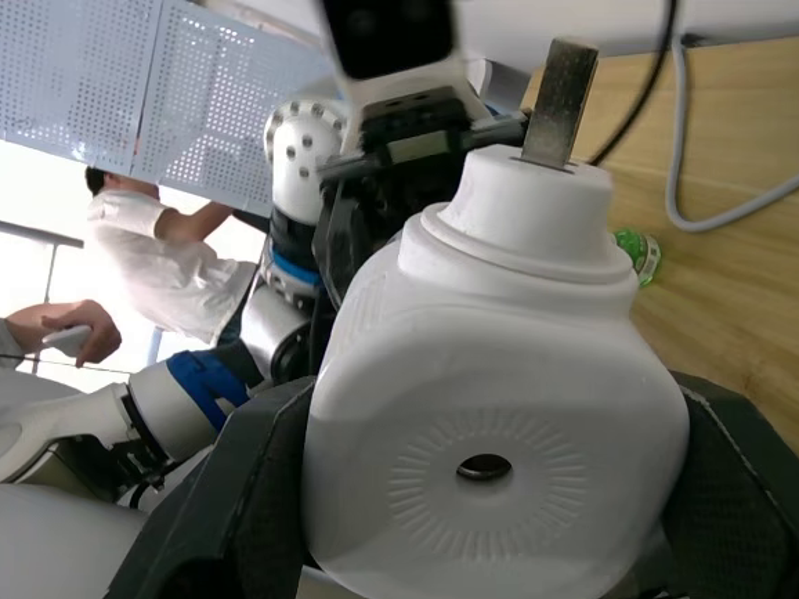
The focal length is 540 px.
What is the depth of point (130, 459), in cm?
32.5
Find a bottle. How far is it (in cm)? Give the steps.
Position in the image: (643, 249)
Edge pixels: (629, 230), (654, 274)
Size in pixels = sqrt((654 - 629)^2 + (274 - 230)^2) = 51 px
Physical size: about 4.0 cm
Distance = focal length * physical size / size in pixels = 540 * 4.0 / 51 = 42.4 cm
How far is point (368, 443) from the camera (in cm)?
7.7
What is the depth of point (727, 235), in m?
0.36
